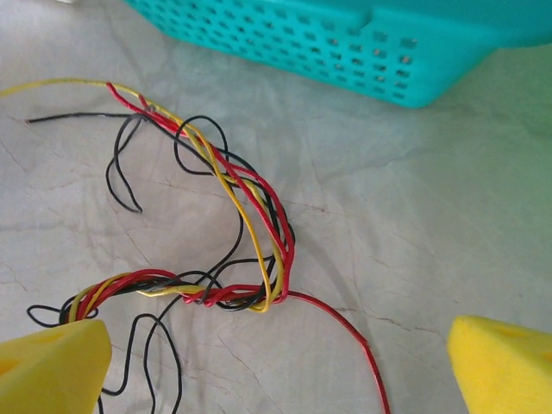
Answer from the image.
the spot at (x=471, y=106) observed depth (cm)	19
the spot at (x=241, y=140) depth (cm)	21
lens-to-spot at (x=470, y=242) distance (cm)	17
